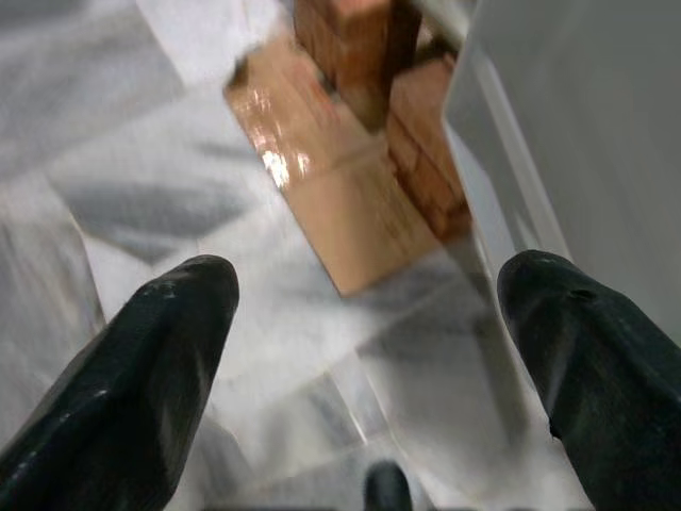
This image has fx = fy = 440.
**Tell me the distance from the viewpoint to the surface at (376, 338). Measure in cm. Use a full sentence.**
The photo places the surface at (376, 338) at a depth of 70.1 cm.

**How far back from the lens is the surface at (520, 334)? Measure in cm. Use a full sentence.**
The z-distance from the camera to the surface at (520, 334) is 9.0 cm.

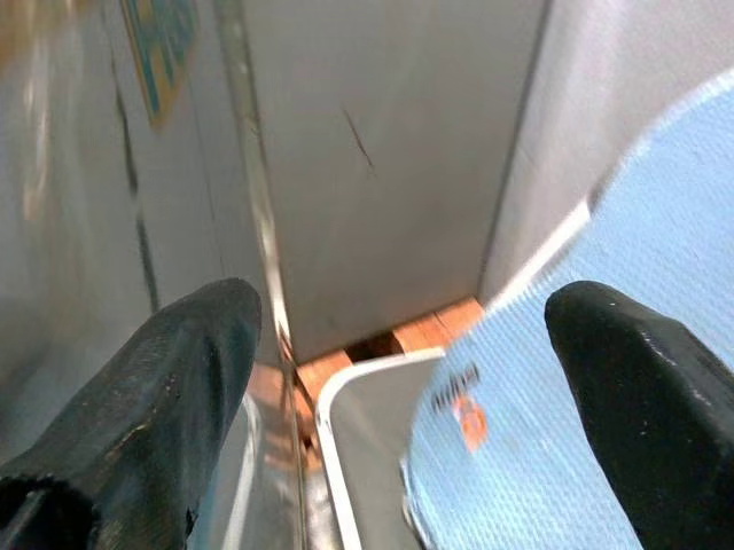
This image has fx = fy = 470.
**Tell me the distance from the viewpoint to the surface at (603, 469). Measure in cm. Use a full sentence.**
The photo places the surface at (603, 469) at a depth of 8.4 cm.

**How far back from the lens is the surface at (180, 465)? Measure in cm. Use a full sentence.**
The z-distance from the camera to the surface at (180, 465) is 6.6 cm.

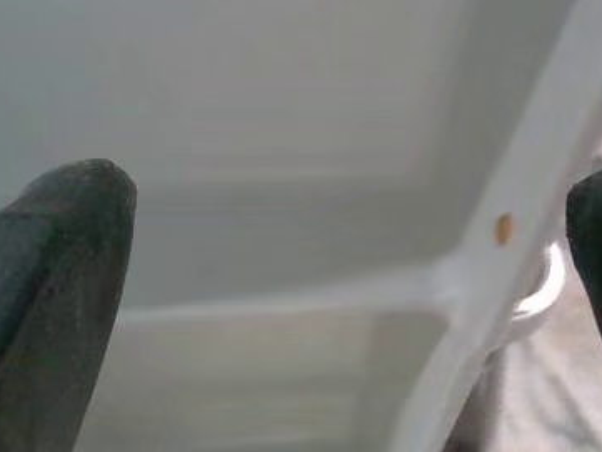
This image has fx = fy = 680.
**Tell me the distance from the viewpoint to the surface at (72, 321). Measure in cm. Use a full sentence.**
The photo places the surface at (72, 321) at a depth of 7.6 cm.

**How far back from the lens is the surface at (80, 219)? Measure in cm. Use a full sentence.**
The z-distance from the camera to the surface at (80, 219) is 7.8 cm.

